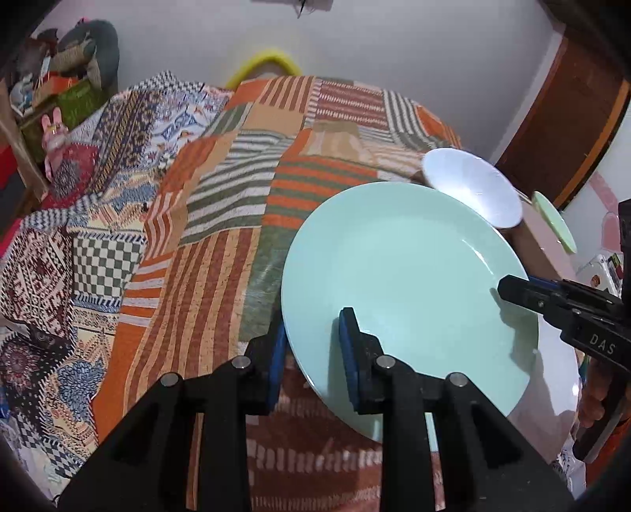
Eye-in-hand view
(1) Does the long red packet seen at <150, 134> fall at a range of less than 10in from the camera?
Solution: Not found.
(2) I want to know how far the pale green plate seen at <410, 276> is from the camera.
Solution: About 5.9in.
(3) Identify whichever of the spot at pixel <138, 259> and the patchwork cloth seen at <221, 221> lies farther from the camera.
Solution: The spot at pixel <138, 259>.
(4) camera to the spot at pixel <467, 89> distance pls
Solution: About 46.8in.
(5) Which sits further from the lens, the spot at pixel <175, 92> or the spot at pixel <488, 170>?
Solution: The spot at pixel <175, 92>.
